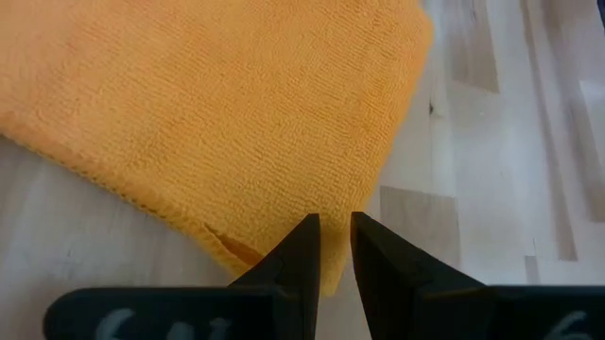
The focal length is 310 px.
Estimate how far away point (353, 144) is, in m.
0.135
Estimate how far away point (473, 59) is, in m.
0.199
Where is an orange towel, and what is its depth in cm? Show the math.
Pixel: (219, 104)
Endpoints: (28, 146), (389, 146)
Apparent size = 389 − 28 = 361 px
Physical size ≈ 13.5 cm
Distance from the camera = focal length × physical size ÷ apparent size = 310 × 13.5 ÷ 361 = 11.6 cm
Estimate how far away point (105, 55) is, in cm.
11.0
